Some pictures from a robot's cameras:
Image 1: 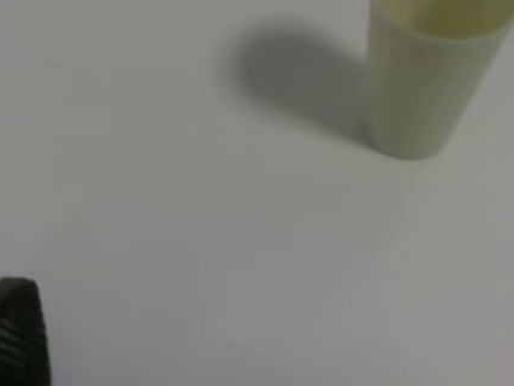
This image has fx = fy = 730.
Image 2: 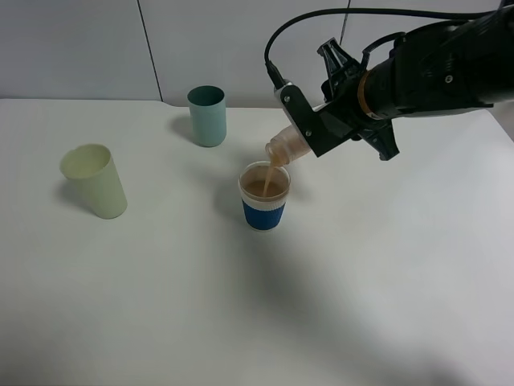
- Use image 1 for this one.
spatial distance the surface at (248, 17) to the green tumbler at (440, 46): 17.0 cm.
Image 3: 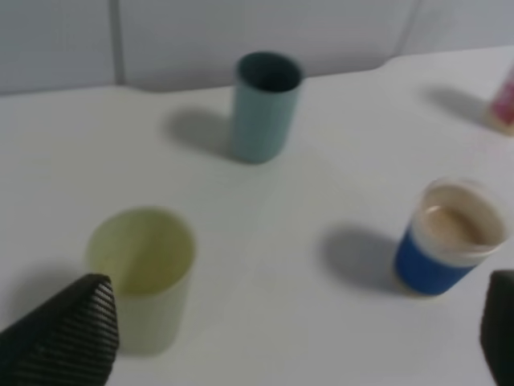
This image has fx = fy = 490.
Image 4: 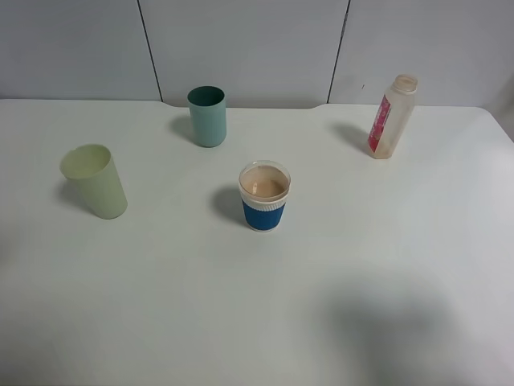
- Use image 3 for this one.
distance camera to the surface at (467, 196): 41.7 cm.
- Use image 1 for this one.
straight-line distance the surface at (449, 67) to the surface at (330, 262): 10.2 cm.
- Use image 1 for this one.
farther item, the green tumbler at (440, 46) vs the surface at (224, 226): The surface at (224, 226).
